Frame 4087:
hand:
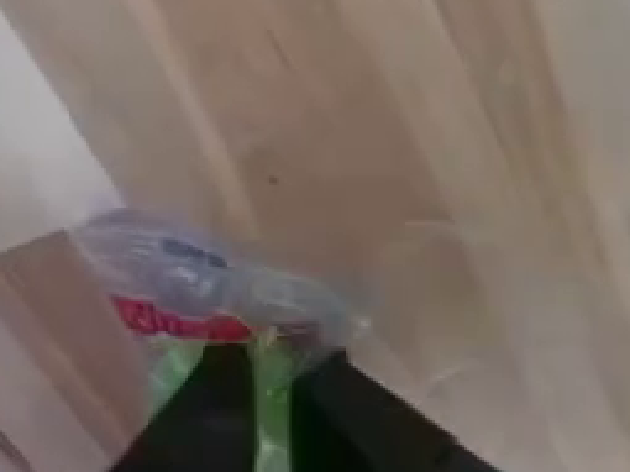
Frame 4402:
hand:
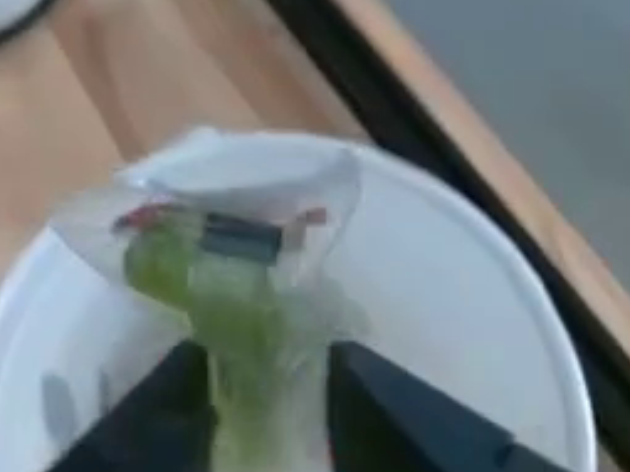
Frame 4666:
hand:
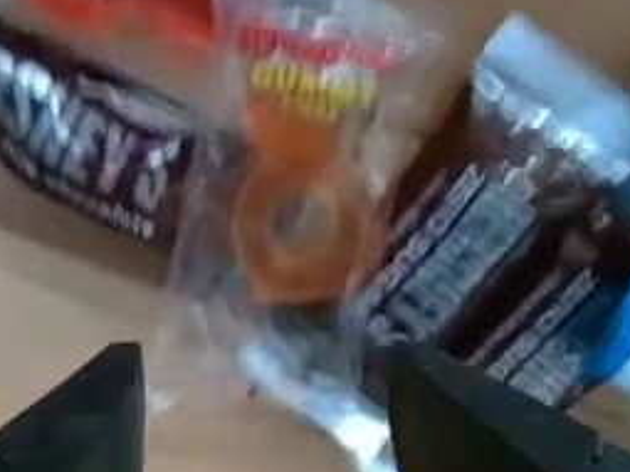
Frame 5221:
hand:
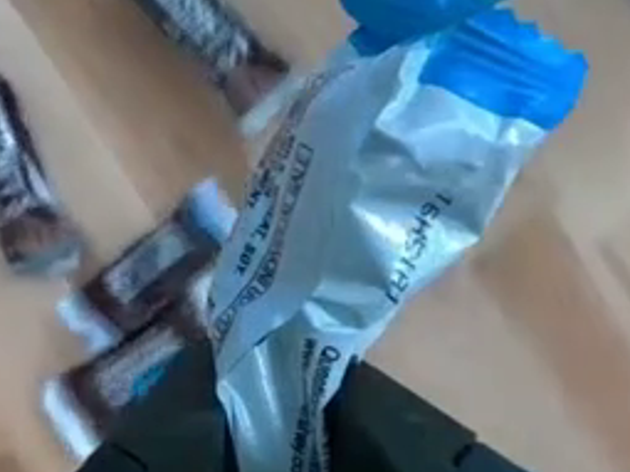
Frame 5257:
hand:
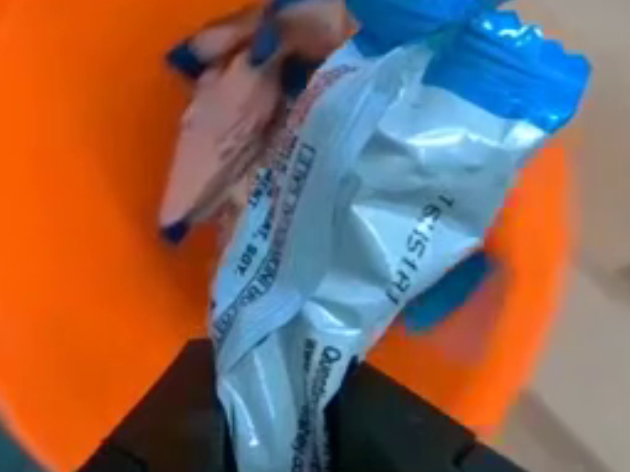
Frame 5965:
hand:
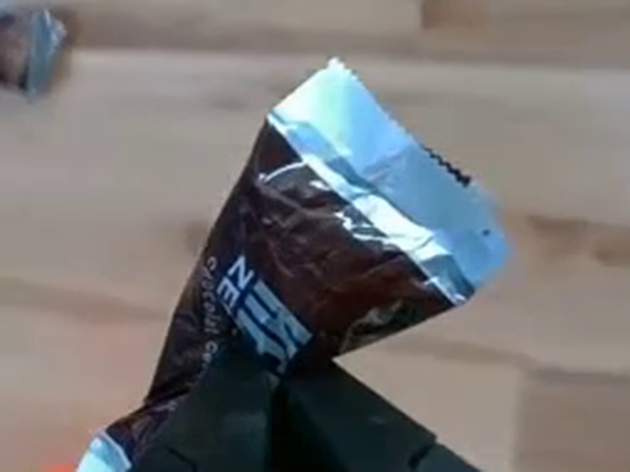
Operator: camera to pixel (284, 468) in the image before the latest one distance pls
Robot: 0.086m.
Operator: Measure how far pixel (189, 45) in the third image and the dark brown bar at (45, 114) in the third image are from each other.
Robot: 0.029m.
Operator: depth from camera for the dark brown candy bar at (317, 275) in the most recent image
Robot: 0.096m.
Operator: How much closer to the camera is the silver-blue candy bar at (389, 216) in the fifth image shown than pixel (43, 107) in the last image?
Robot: 0.188m.
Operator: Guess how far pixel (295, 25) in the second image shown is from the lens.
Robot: 0.372m.
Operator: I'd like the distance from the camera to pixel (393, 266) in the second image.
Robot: 0.233m.
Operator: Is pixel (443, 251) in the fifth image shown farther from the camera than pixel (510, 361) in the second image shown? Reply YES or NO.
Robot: NO.
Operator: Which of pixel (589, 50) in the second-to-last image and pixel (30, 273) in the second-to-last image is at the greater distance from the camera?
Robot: Pixel (589, 50) in the second-to-last image.
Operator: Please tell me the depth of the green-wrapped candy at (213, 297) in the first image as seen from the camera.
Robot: 0.098m.
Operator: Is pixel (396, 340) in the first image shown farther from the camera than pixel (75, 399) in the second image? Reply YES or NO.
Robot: NO.
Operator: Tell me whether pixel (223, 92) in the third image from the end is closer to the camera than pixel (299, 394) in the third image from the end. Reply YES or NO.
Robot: NO.
